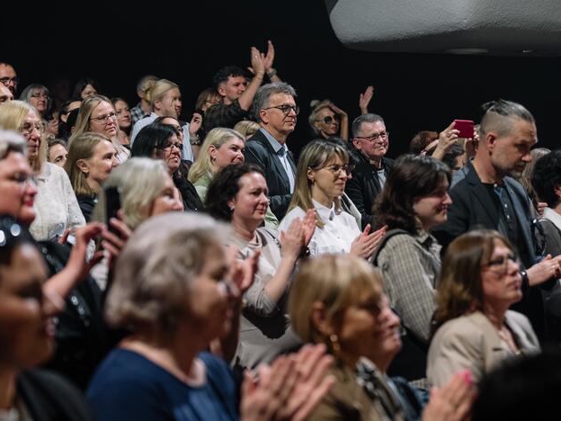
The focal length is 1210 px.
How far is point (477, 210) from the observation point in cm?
475

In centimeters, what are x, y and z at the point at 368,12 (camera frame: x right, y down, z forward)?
(52, -118, 722)

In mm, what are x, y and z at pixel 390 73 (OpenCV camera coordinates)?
(927, -1154, 10192)

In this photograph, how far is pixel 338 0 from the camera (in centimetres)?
742

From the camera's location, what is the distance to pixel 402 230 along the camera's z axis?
4.29 metres

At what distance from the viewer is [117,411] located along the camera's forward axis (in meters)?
2.28

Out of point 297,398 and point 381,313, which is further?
point 381,313

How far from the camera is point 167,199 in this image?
3531 mm

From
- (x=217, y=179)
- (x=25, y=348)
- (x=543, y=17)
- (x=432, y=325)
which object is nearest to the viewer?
(x=25, y=348)

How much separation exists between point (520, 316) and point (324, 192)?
1620mm

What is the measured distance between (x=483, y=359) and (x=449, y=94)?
22.4ft

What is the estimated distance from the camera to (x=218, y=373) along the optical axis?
101 inches

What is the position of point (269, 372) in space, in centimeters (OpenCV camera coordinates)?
(-2, 32, 236)

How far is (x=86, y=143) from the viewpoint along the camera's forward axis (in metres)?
5.24

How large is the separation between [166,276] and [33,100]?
5.41 metres

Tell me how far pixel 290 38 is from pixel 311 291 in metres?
7.40

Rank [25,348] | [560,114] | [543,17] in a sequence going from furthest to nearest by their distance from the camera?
1. [560,114]
2. [543,17]
3. [25,348]

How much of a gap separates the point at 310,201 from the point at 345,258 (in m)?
2.36

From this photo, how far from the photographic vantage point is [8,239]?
303cm

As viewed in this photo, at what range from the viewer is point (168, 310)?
2368mm

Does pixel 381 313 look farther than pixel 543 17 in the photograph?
No

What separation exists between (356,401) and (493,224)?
2.14 meters

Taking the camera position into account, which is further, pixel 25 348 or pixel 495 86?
pixel 495 86
